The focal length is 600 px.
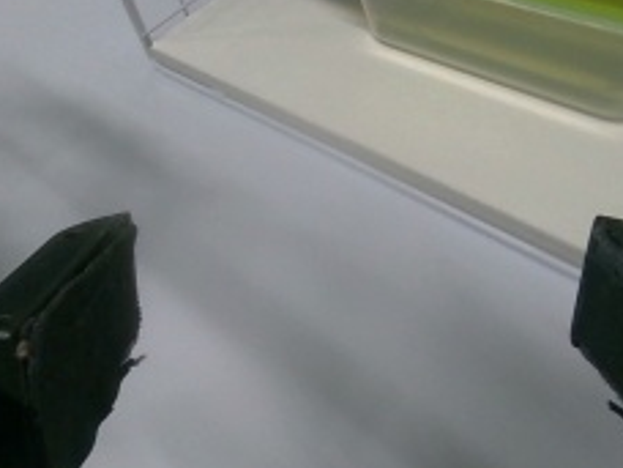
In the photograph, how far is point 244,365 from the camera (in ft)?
0.652

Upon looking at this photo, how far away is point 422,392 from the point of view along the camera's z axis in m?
0.183

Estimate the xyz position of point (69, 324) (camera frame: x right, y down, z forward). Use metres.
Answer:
(-0.030, 0.011, 0.072)

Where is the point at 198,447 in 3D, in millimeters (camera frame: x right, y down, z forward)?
(-35, 66, 184)

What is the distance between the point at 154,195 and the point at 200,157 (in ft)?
0.090

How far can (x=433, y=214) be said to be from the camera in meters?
0.225

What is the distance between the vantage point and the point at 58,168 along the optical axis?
277mm

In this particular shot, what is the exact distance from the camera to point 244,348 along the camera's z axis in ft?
0.663

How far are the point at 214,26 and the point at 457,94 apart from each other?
0.443 ft

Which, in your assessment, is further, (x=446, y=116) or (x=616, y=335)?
(x=446, y=116)

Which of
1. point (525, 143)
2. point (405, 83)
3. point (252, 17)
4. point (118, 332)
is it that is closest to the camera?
point (118, 332)

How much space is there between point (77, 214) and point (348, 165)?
0.391ft

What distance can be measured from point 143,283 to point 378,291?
0.090 meters

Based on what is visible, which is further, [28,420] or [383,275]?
[383,275]

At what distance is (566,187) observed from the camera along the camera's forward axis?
0.669 ft

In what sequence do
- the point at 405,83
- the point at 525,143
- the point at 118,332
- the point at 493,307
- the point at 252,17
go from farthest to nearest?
the point at 252,17, the point at 405,83, the point at 525,143, the point at 493,307, the point at 118,332

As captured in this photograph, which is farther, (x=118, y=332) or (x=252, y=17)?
(x=252, y=17)

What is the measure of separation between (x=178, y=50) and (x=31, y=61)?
10.9cm

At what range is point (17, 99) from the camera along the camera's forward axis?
1.046 ft

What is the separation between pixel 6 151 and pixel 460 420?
0.810ft

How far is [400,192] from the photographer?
23.4 centimetres

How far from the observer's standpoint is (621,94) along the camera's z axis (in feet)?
0.671

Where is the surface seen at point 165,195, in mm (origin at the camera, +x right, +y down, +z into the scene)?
(-63, -17, 254)
